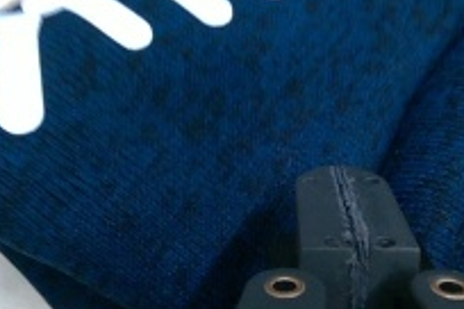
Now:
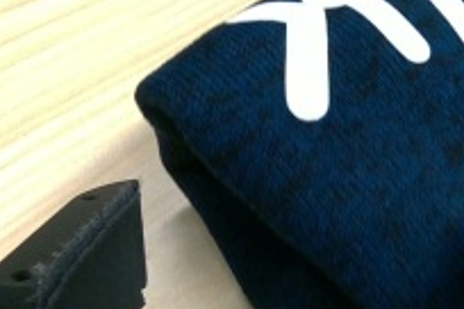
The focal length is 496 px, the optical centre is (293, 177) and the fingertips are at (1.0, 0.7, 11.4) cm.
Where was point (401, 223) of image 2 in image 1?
[133, 213]
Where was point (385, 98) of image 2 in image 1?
[107, 92]
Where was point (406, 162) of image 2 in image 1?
[136, 151]
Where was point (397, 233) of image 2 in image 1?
[130, 223]
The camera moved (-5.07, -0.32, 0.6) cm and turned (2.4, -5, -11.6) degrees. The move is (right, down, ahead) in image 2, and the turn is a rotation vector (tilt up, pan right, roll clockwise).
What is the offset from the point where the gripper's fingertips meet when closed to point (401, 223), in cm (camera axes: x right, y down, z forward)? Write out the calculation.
Same point in image 1: (133, 213)
Lens distortion: small
Corrected for the turn = (133, 213) rotated by (-2.4, 5, 11.6) degrees = (173, 205)
Disparity in x = 173 − 401 = -228 px
Pixels from centre = 173 − 293 = -120 px
Depth = (focal length × move right − pixels from centre × move ahead) / disparity = (496 × (-5.07) − (-120) × 0.6) / (-228) = (-2514.72 − (-72)) / (-228) = -2442.72 / (-228) = 10.7 cm
Right of the camera = (x − centre x) × depth / focal length = (401 − 293) × 10.7 / 496 = 2.3 cm
Down from the camera = (y − centre y) × depth / focal length = (223 − 177) × 10.7 / 496 = 1.0 cm
From the fingertips = (right, down, depth) − fingertips = (2.3, 1.0, 10.7) − (1.0, 0.7, 11.4) = (1.3, 0.3, -0.7) cm
Between the fingers? yes
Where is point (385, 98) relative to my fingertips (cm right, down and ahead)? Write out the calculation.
Same point in image 1: (107, 92)
Lens distortion: small
Corrected for the turn = (107, 92) rotated by (-2.4, 5, 11.6) degrees = (174, 85)
Disparity in x = 174 − 385 = -211 px
Pixels from centre = 174 − 293 = -119 px
Depth = (focal length × move right − pixels from centre × move ahead) / disparity = (496 × (-5.07) − (-119) × 0.6) / (-211) = (-2514.72 − (-71.4)) / (-211) = -2443.32 / (-211) = 11.6 cm
Right of the camera = (x − centre x) × depth / focal length = (385 − 293) × 11.6 / 496 = 2.2 cm
Down from the camera = (y − centre y) × depth / focal length = (98 − 177) × 11.6 / 496 = -1.8 cm
From the fingertips = (right, down, depth) − fingertips = (2.2, -1.8, 11.6) − (1.0, 0.7, 11.4) = (1.2, -2.5, 0.2) cm
Between the fingers? no
